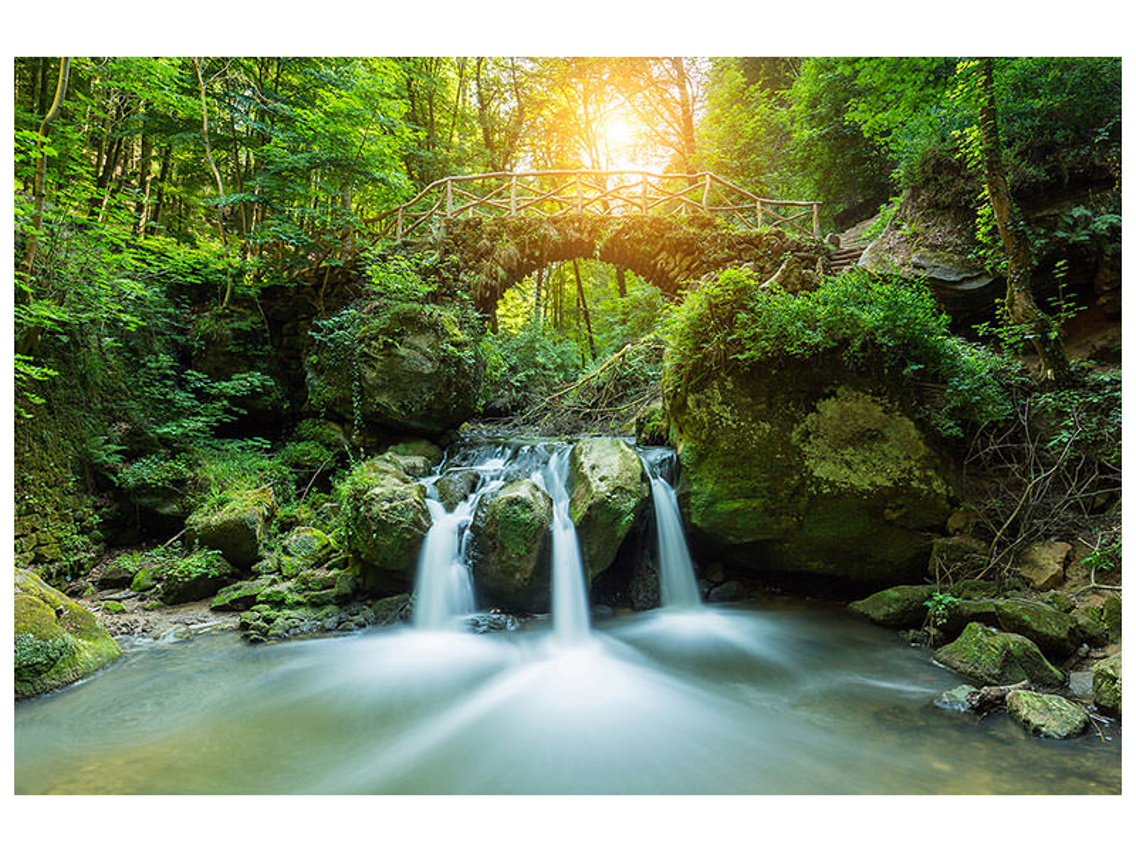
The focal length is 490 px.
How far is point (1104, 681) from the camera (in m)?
2.869
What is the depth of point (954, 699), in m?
3.070
